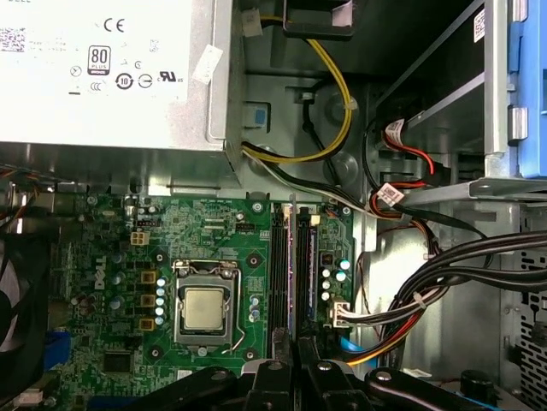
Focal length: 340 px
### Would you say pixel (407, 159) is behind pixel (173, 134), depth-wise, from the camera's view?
Yep.

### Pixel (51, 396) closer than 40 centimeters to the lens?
Yep.

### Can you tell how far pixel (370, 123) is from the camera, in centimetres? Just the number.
28.3

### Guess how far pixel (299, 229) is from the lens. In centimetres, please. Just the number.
26.8

